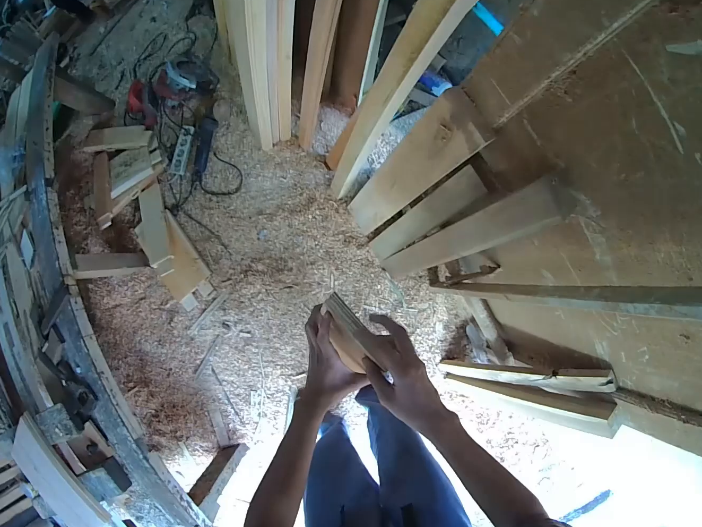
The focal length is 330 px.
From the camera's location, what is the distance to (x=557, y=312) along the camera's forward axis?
64.0cm

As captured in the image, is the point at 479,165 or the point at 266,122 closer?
the point at 479,165

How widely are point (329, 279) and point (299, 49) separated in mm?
756

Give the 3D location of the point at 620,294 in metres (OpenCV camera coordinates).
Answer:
(0.354, 0.043, 0.323)

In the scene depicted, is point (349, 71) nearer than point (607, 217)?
No

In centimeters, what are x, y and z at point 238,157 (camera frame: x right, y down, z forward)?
(-43.8, -40.5, 116.8)

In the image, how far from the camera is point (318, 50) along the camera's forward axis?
63.4 centimetres

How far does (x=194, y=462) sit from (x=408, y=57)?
5.062 ft

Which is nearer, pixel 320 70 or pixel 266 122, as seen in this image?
pixel 320 70

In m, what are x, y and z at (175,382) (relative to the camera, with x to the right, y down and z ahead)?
(-0.738, 0.488, 1.159)

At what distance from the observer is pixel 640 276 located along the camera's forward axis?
352 millimetres

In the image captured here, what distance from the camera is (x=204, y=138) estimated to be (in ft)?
3.72

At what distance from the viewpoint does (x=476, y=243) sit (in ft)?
2.09

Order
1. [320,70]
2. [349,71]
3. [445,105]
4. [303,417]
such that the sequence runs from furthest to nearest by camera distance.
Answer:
1. [349,71]
2. [320,70]
3. [445,105]
4. [303,417]

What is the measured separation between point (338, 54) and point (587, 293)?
0.94 metres

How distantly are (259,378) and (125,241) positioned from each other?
2.639ft

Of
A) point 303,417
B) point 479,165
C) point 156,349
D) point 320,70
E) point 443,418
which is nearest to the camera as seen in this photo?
point 443,418

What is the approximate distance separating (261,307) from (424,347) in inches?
24.79

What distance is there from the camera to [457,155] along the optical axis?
1.832ft

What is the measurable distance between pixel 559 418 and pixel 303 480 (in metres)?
0.64

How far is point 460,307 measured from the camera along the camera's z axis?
1.19 meters

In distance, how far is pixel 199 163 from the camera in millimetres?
1151

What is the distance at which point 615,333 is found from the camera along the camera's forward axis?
17.92 inches
